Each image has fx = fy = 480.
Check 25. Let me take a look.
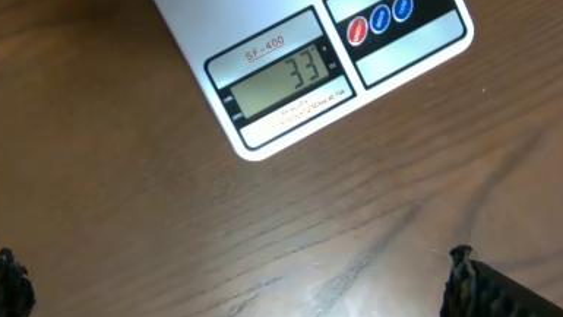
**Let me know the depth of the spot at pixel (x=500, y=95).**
approx. 0.291 m

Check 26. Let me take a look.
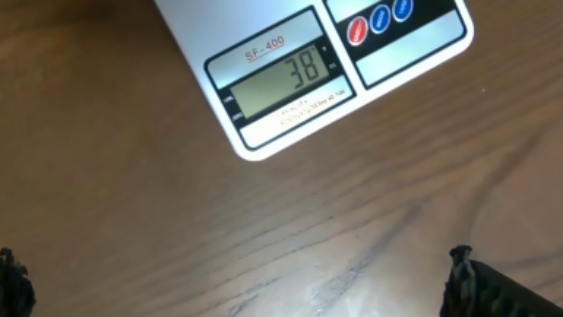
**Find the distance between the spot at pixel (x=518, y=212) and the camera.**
approx. 0.296 m

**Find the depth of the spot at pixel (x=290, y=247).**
approx. 0.279 m

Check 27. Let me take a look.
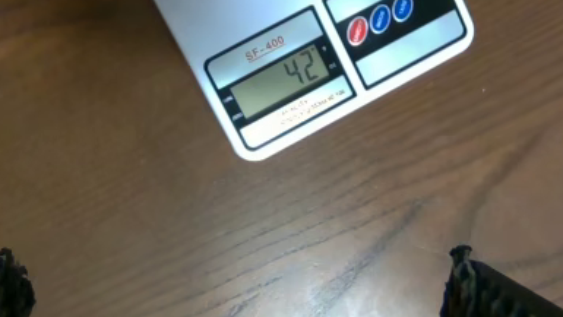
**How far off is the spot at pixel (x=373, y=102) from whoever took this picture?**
approx. 0.281 m

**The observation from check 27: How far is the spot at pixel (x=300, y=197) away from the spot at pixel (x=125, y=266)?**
approx. 0.107 m

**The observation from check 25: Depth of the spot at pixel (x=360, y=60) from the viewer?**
approx. 0.261 m

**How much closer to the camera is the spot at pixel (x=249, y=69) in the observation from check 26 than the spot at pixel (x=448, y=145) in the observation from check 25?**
0.038 m

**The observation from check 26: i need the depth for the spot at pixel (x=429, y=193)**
approx. 0.288 m

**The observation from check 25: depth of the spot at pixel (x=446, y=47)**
approx. 0.269 m

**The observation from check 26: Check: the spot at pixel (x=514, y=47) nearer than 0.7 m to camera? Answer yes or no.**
yes

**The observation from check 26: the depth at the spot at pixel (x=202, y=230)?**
approx. 0.272 m

